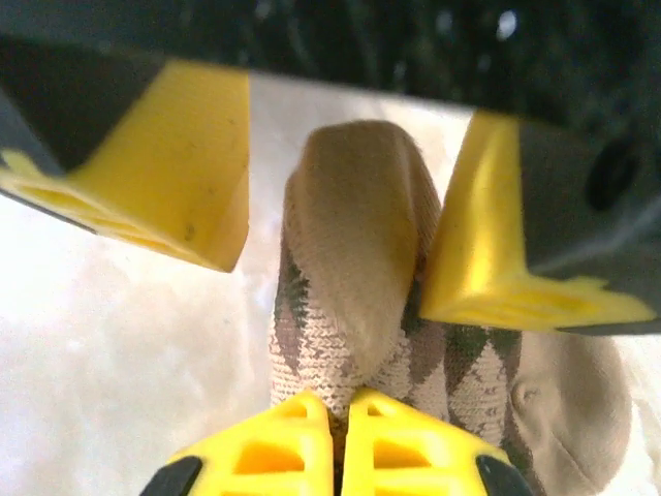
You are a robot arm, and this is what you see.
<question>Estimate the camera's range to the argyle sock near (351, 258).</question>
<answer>9.2 cm</answer>
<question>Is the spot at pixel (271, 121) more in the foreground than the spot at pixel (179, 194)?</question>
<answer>no</answer>
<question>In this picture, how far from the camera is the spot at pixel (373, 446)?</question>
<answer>6.7 cm</answer>
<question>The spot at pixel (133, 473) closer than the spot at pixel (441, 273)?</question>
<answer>no</answer>
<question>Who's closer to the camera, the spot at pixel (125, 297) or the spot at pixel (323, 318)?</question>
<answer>the spot at pixel (323, 318)</answer>
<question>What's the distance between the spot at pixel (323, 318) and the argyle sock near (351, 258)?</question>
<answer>1.5 cm</answer>
